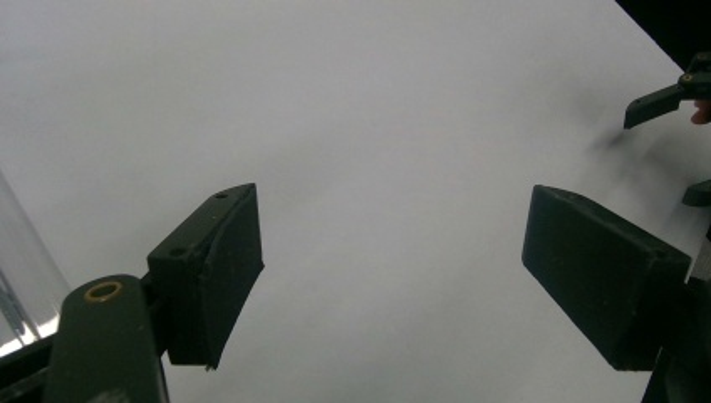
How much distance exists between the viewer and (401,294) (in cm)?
20.5

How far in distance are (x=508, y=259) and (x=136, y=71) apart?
25.2 cm

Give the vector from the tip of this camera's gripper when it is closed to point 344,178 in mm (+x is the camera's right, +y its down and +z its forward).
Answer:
(-17, -16, 108)

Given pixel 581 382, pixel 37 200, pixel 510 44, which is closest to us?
pixel 37 200

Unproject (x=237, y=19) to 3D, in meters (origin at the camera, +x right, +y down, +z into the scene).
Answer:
(-0.077, -0.119, 0.236)

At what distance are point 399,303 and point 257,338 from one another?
0.078m

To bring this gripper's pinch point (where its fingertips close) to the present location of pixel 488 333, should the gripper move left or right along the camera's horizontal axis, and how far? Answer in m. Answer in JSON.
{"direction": "right", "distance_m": 0.069}

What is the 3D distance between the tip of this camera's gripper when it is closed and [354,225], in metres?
0.100

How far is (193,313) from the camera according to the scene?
0.225 feet

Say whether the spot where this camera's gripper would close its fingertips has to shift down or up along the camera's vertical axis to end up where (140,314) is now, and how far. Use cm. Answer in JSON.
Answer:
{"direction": "down", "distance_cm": 1.6}

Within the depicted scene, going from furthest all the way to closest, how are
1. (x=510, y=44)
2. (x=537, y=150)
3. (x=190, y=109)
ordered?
(x=510, y=44)
(x=537, y=150)
(x=190, y=109)

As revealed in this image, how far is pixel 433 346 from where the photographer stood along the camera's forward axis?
0.658 ft

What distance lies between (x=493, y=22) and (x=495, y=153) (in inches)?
5.61

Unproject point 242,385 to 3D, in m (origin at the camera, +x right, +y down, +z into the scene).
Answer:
(-0.051, 0.083, 0.164)

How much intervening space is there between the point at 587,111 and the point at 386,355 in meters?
0.293

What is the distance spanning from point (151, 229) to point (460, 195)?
183 mm

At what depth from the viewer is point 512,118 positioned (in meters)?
0.293

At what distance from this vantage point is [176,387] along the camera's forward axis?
0.510 ft

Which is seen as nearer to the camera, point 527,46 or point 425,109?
point 425,109

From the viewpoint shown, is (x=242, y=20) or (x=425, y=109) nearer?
(x=242, y=20)

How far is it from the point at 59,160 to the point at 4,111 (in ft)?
0.112

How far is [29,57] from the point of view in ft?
0.604

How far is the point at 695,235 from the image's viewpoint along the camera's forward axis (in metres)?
0.319

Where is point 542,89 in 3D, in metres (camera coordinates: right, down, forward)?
(0.165, -0.099, 0.321)

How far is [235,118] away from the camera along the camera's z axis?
210 millimetres

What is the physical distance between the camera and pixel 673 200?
1.074ft

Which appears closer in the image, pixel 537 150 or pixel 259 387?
pixel 259 387
